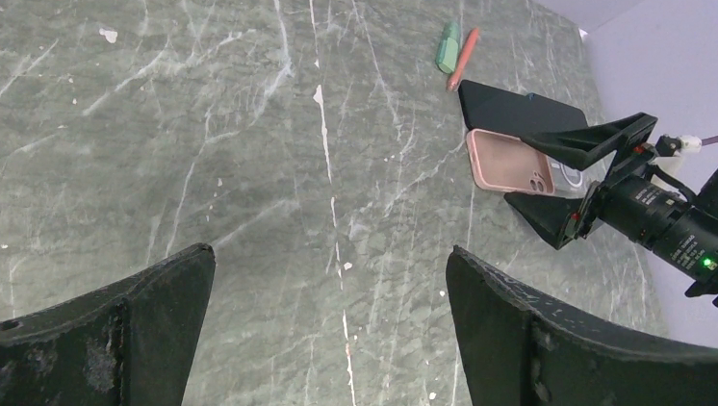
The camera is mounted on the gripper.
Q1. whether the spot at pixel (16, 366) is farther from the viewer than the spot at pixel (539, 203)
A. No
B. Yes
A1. A

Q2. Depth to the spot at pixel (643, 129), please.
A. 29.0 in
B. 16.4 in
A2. B

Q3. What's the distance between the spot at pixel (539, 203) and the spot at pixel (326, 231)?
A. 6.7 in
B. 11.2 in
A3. B

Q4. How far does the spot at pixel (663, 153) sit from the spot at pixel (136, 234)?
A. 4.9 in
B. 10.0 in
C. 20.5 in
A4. C

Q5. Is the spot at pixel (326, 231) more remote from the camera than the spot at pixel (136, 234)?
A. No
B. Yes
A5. B

